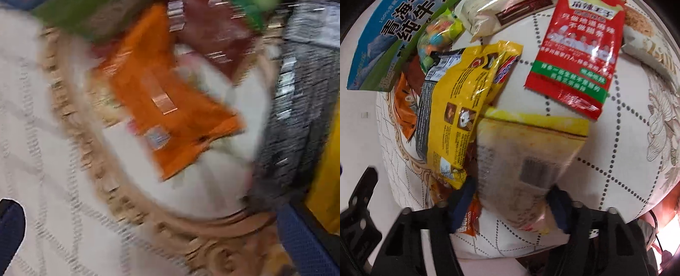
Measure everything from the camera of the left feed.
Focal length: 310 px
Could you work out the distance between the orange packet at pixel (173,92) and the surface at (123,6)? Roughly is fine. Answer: 6 centimetres
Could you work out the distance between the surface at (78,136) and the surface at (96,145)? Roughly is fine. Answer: 2 centimetres
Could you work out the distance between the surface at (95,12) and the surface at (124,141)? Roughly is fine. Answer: 9 centimetres
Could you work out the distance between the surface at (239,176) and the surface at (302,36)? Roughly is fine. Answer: 9 centimetres
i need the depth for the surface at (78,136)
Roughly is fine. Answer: 22 centimetres
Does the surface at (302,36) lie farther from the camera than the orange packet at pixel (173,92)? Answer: No
